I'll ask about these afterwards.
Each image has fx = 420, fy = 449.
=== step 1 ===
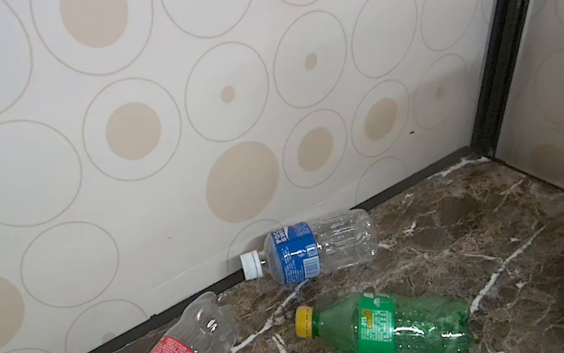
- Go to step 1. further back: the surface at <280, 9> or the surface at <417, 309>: the surface at <280, 9>
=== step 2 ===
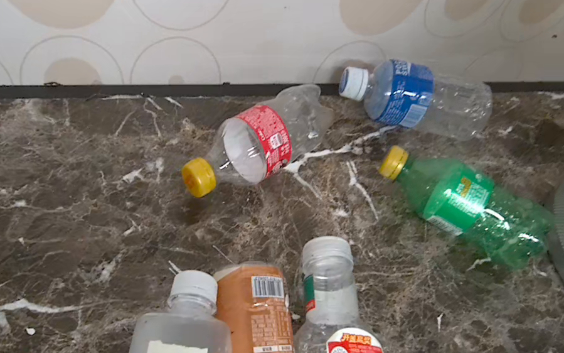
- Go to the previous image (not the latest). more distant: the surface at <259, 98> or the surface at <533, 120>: the surface at <533, 120>
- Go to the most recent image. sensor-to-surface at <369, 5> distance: 19.9 in
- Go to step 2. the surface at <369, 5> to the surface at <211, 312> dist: 15.0 in
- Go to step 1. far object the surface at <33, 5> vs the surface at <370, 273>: the surface at <370, 273>
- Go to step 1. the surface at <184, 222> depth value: 20.0 in
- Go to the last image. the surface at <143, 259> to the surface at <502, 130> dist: 18.5 in
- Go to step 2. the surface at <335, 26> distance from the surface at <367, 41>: 2.1 in
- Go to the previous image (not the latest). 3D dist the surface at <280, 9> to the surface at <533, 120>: 17.6 in
